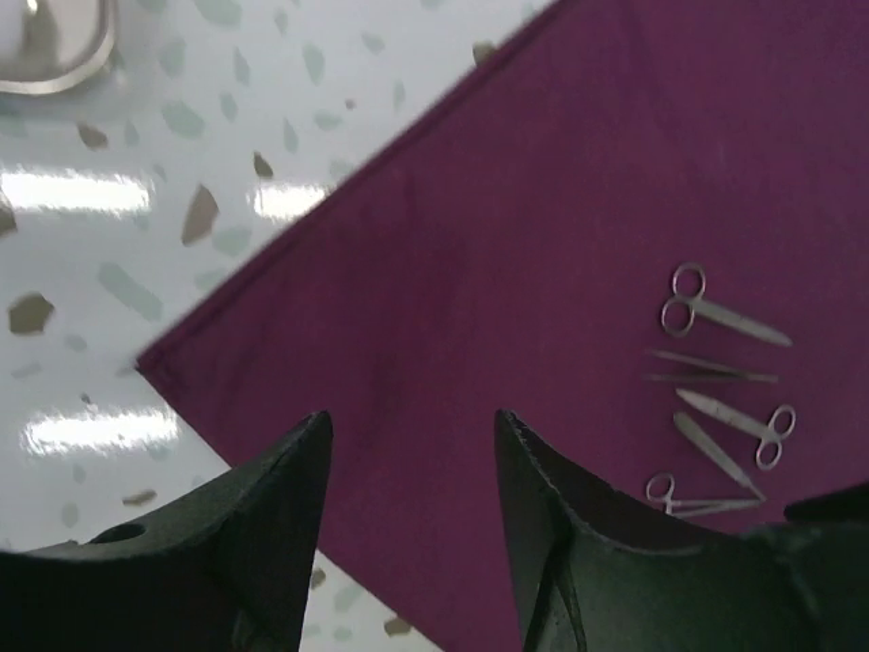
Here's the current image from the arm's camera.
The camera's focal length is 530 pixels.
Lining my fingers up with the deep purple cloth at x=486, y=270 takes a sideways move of 0.033 meters to the right.
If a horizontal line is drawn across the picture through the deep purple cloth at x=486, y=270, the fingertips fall below it.
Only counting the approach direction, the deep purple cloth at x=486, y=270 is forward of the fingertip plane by 0.138 meters.
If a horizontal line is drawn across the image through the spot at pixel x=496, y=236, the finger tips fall below it.
